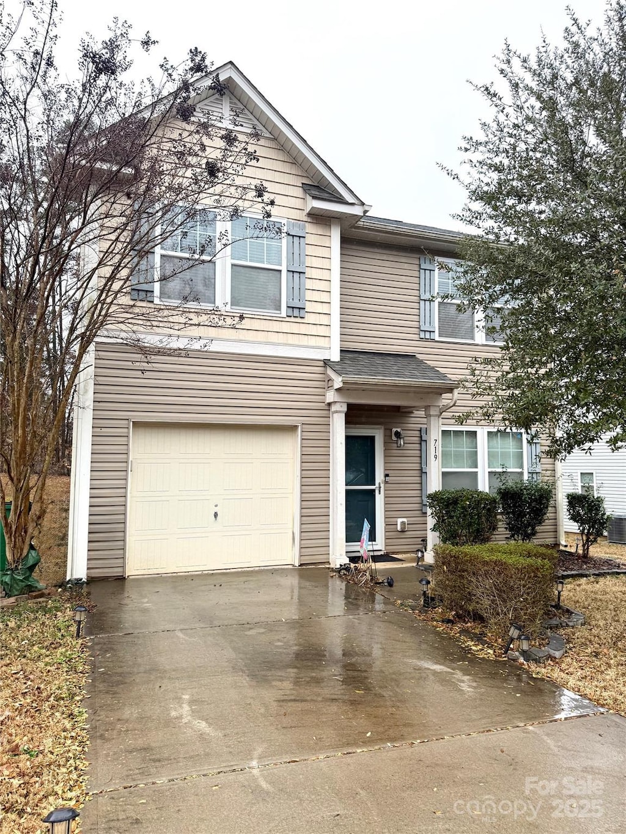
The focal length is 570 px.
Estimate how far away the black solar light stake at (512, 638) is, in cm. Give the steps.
Endpoints: (514, 623), (505, 655)
Physical size ≈ 30.0 cm
Size in pixels = √((514 − 505)² + (655 − 623)²) = 33 px
Depth = focal length × physical size ÷ size in pixels = 570 × 30.0 ÷ 33 = 518.2 cm
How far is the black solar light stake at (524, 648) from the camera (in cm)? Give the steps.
Endpoints: (525, 634), (524, 660)
Physical size ≈ 22.9 cm
Size in pixels = √((525 − 524)² + (660 − 634)²) = 26 px
Depth = focal length × physical size ÷ size in pixels = 570 × 22.9 ÷ 26 = 502.0 cm
